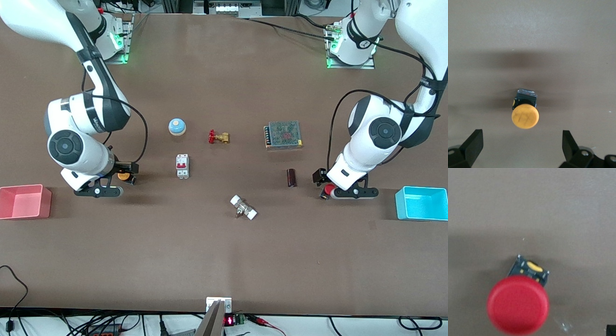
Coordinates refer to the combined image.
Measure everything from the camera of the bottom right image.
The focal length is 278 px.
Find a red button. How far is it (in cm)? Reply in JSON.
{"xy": [517, 304], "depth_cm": 17.9}
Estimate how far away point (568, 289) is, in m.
0.25
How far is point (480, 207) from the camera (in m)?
0.24
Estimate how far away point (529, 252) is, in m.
0.24
